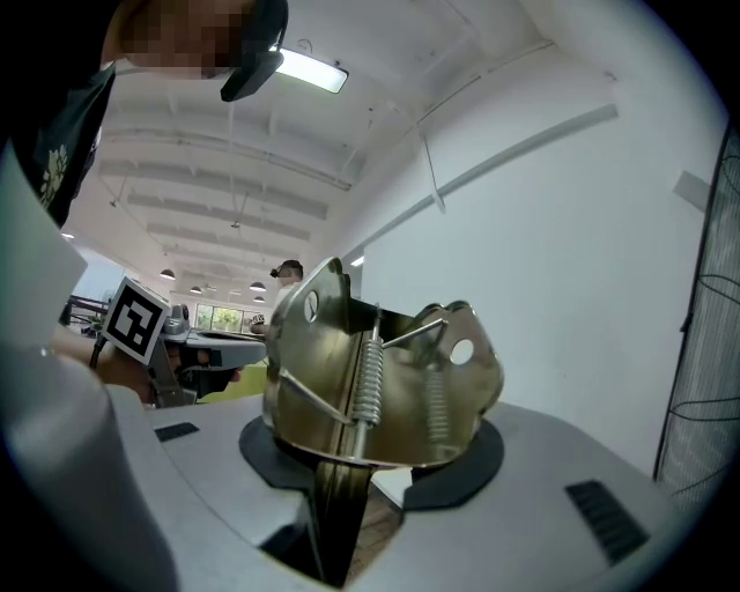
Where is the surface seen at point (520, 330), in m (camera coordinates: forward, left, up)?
(0.631, -0.656, -0.145)

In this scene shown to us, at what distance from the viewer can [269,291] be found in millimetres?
5831

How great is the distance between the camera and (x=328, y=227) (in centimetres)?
310.1

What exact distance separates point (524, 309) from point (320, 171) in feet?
9.17

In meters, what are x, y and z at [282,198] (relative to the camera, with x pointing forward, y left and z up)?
(2.847, 1.693, 1.874)

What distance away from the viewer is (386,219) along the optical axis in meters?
1.52

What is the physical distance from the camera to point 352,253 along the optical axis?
6.980ft

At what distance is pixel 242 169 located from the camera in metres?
2.14

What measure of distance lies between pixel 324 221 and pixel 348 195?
110.6 cm

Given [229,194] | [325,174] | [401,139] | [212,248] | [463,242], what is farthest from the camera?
[212,248]

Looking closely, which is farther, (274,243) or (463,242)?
(274,243)

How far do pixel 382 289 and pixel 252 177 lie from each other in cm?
308.7

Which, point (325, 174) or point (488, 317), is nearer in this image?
point (488, 317)

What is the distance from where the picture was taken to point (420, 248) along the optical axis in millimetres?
1222

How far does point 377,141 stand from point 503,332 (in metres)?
2.34

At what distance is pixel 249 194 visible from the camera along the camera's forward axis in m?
2.58

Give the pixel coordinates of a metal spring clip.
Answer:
(383, 369)

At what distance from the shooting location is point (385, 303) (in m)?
1.46
